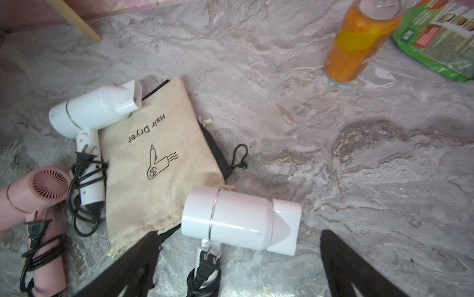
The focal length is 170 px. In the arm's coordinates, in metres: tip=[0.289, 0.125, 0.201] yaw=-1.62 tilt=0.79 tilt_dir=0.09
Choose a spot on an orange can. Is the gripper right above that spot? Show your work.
Orange can: pixel (372, 17)
Spot straight below the gripper: (251, 220)
Error right in the picture ≈ 0.157 m
Error up in the picture ≈ 0.222 m
Picture right, in the arm's axes = (cos(yaw), sin(yaw)) = (cos(-1.62), sin(-1.62)) = (-0.049, -0.999)
Picture up, in the arm's axes = (-sin(yaw), cos(yaw)) = (0.999, -0.049)
Move = error right * picture right + error up * picture up = 0.157 * (-0.049, -0.999) + 0.222 * (0.999, -0.049) = (0.214, -0.168) m
Target = tip + move = (0.289, 0.125) + (0.214, -0.168) = (0.503, -0.043) m
Length of the move = sqrt(0.214^2 + (-0.168)^2) = 0.272 m
Lined up (within 0.02 m)? 0.272 >= 0.02, so no
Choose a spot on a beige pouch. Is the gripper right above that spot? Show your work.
Beige pouch: pixel (157, 154)
Spot straight below the gripper: (251, 220)
Error right in the picture ≈ -0.179 m
Error up in the picture ≈ 0.101 m
Picture right, in the arm's axes = (cos(yaw), sin(yaw)) = (cos(-1.62), sin(-1.62)) = (-0.049, -0.999)
Picture up, in the arm's axes = (-sin(yaw), cos(yaw)) = (0.999, -0.049)
Move = error right * picture right + error up * picture up = -0.179 * (-0.049, -0.999) + 0.101 * (0.999, -0.049) = (0.110, 0.174) m
Target = tip + move = (0.289, 0.125) + (0.110, 0.174) = (0.399, 0.299) m
Length of the move = sqrt(0.110^2 + 0.174^2) = 0.206 m
Lined up (within 0.02 m)? 0.206 >= 0.02, so no
